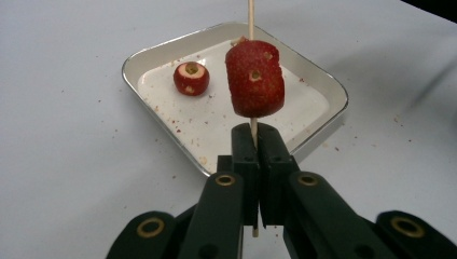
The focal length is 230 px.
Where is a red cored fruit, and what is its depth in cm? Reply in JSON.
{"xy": [191, 76], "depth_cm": 18.6}
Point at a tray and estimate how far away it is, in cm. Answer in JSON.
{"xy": [198, 119], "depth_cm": 18.3}
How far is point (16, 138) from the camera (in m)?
0.159
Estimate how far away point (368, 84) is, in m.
0.243
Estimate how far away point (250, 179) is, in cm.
7.7
